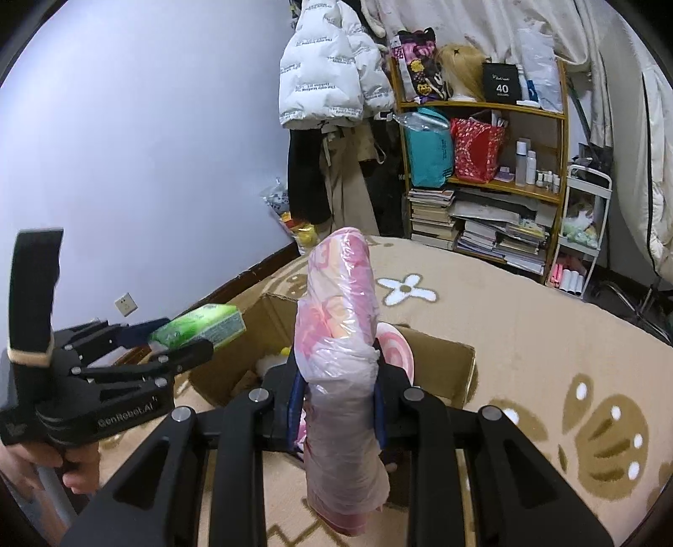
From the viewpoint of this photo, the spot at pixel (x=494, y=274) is 434 mm away.
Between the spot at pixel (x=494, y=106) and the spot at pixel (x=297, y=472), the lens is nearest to the spot at pixel (x=297, y=472).
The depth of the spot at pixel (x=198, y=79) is 788 mm.
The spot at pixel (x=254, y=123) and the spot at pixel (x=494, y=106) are 1069 mm apart.
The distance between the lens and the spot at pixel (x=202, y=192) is 1025 mm.
